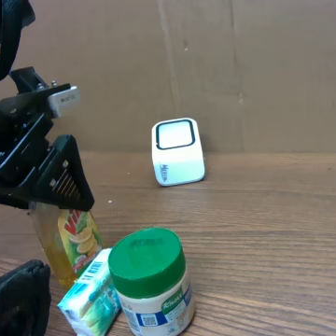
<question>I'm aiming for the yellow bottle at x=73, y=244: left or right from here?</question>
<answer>left</answer>
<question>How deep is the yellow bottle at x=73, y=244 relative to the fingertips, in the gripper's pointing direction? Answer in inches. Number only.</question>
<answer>6.9</answer>
